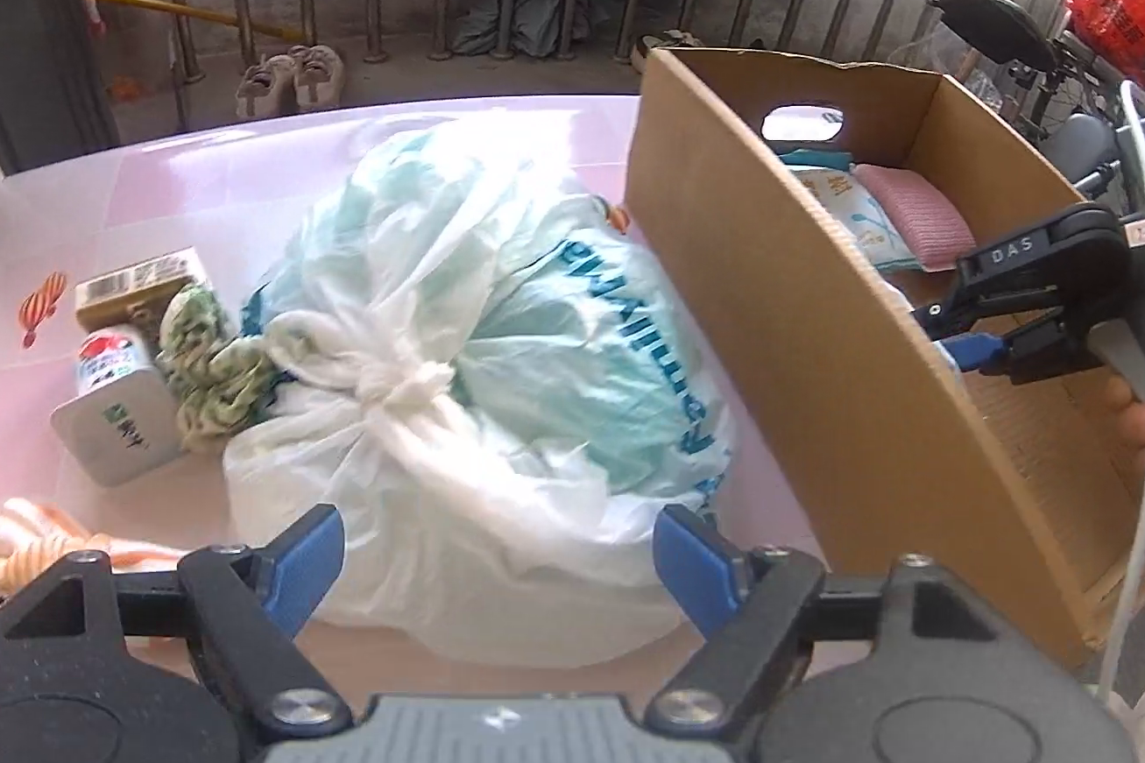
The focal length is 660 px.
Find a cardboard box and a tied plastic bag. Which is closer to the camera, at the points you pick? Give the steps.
Cardboard box: pixel (1010, 483), depth ≈ 17.1 cm
Tied plastic bag: pixel (499, 404), depth ≈ 24.2 cm
Depths: 17.1 < 24.2
Answer: cardboard box
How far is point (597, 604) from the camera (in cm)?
22.5
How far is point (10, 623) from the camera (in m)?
0.066
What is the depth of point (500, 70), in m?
1.396
